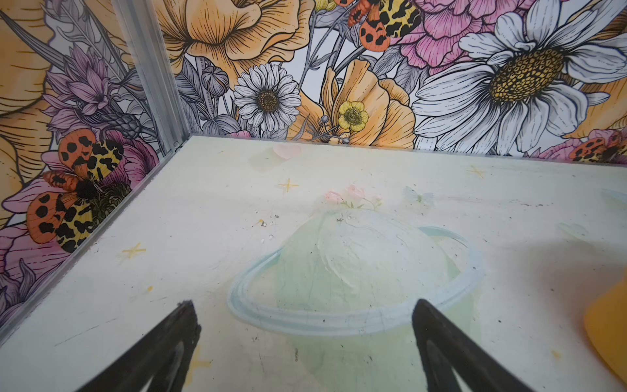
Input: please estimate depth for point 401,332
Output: Estimated at 19.1cm.
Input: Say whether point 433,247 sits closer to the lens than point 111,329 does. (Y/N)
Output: N.
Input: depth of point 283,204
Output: Approximately 30.4cm.
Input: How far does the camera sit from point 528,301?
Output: Depth: 21.7cm.
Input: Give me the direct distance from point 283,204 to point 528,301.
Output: My estimate is 27.9cm.
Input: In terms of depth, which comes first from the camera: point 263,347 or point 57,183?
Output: Point 263,347 is the nearer one.
